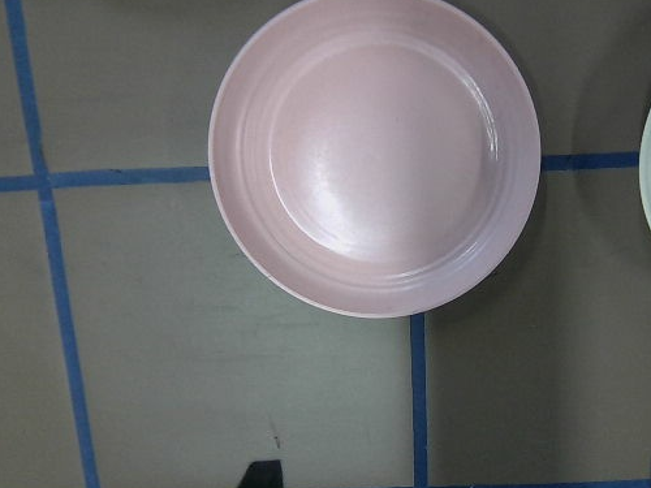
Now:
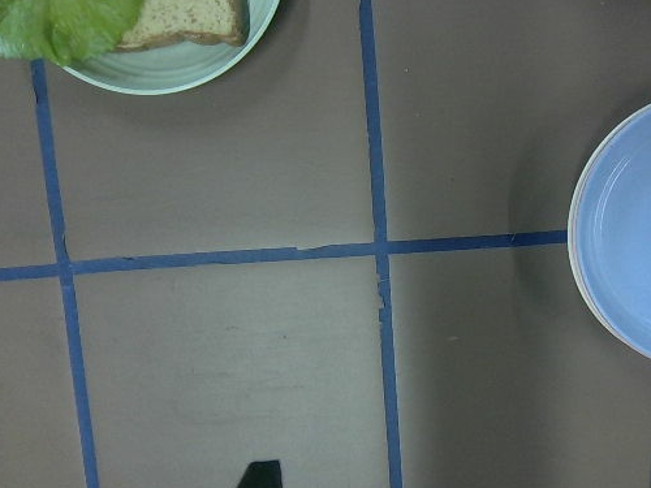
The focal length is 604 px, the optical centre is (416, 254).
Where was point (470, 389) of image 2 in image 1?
[508, 333]
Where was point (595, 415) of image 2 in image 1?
[649, 366]
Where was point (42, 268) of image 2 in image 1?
[16, 180]
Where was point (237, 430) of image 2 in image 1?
[243, 369]
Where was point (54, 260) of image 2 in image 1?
[30, 171]
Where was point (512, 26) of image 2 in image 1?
out of view
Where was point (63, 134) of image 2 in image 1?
[35, 18]
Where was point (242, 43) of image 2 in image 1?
out of view
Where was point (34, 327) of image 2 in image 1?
[11, 247]
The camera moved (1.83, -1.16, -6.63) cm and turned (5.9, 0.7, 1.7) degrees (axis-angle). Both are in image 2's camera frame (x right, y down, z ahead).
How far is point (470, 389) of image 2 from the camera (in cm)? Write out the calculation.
Match in image 1: (508, 333)
Lens distortion: small
Without the rotation = (508, 333) rotated by (-5.9, -0.7, -1.7) degrees = (505, 394)
Disparity in x = 505 - 470 = 35 px
Pixels from centre = 505 - 416 = 89 px
Depth = (focal length * move right - pixels from centre * move ahead) / disparity = (604 * 1.83 - 89 * (-6.63)) / 35 = (1105.32 - (-590.07)) / 35 = 1695.39 / 35 = 48.4 cm
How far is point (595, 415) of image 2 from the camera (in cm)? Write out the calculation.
Match in image 1: (649, 366)
Lens distortion: small
Without the rotation = (649, 366) rotated by (-5.9, -0.7, -1.7) degrees = (650, 424)
Disparity in x = 650 - 595 = 55 px
Pixels from centre = 650 - 416 = 234 px
Depth = (focal length * move right - pixels from centre * move ahead) / disparity = (604 * 1.83 - 234 * (-6.63)) / 55 = (1105.32 - (-1551.42)) / 55 = 2656.74 / 55 = 48.3 cm
